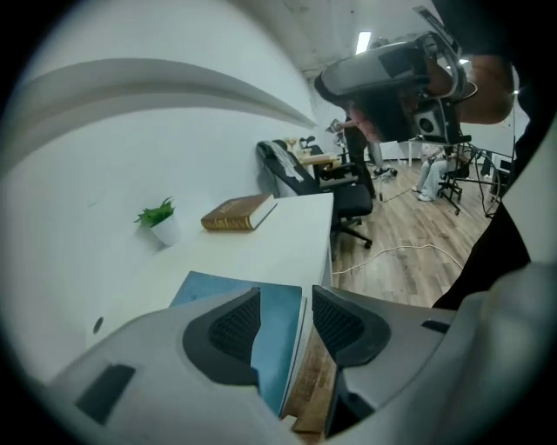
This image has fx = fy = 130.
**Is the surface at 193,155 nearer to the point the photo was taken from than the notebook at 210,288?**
no

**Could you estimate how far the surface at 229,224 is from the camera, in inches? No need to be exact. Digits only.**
14

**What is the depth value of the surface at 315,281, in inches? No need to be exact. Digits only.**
7

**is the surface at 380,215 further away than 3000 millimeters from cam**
no

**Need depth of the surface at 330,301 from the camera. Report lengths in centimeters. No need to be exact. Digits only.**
7

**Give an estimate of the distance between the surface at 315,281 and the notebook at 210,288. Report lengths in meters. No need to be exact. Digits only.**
0.16

